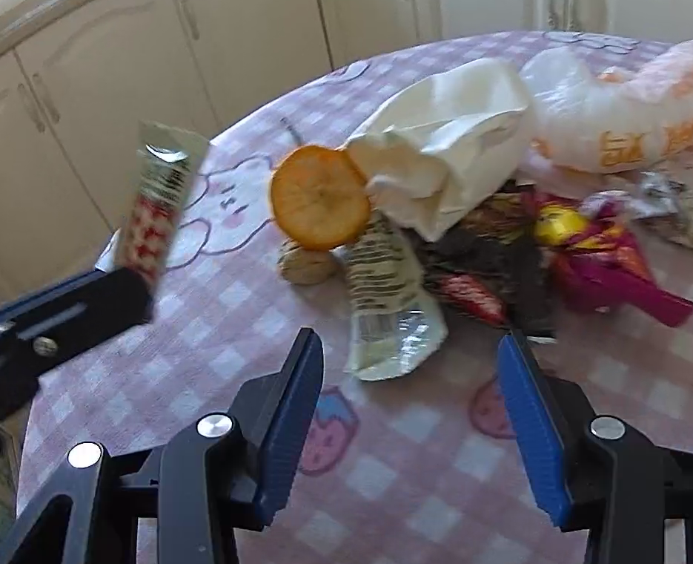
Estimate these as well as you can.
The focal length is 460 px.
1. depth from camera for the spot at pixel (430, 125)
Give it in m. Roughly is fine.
Roughly 0.16 m.
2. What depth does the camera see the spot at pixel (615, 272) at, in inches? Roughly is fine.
Somewhere near 5 in.
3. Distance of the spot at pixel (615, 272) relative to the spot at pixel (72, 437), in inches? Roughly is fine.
I get 9 in.
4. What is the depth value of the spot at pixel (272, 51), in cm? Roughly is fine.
122 cm, roughly.
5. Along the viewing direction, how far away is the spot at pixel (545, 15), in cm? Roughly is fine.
I'd estimate 71 cm.
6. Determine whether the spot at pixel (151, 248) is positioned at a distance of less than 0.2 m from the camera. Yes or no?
yes
